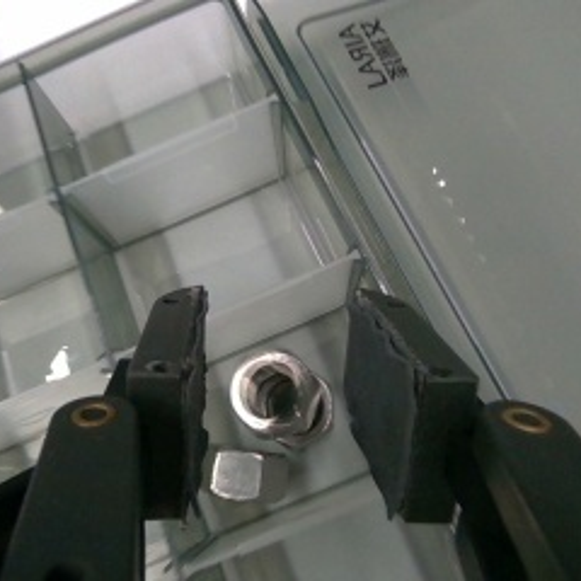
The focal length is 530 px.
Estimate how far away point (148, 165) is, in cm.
14.2
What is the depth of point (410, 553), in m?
0.139
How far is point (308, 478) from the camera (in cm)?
14.8
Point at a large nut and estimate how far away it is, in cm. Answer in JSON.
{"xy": [252, 473], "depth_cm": 13.1}
